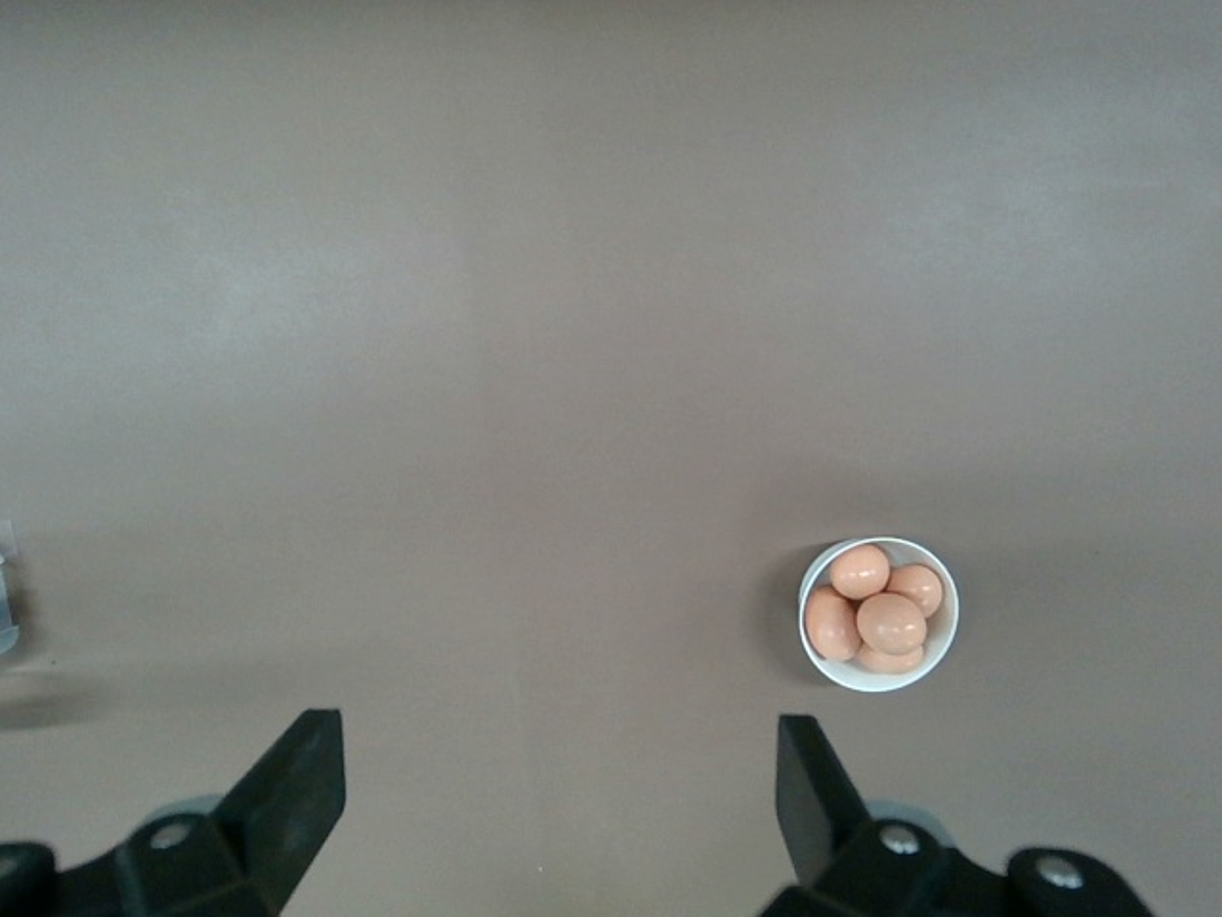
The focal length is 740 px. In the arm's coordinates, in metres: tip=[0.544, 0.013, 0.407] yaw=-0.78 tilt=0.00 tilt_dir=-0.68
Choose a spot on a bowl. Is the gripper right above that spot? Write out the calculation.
Bowl: pixel (879, 614)
Spot straight below the gripper: (594, 478)
Offset right in the image ≈ 0.199 m
Offset up in the image ≈ -0.092 m
Image right, in the arm's axes = (cos(yaw), sin(yaw)) = (cos(-0.78), sin(-0.78)) = (0.711, -0.703)
Image up, in the arm's axes = (-sin(yaw), cos(yaw)) = (0.703, 0.711)
Move = offset right · image right + offset up · image up = 0.199 · (0.711, -0.703) + (-0.092) · (0.703, 0.711) = (0.077, -0.205) m
Target = tip + move = (0.544, 0.013) + (0.077, -0.205) = (0.621, -0.192) m
Length of the move = √(0.077² + (-0.205)²) = 0.219 m
Lined up (within 0.02 m)? 0.219 ≥ 0.02, so no
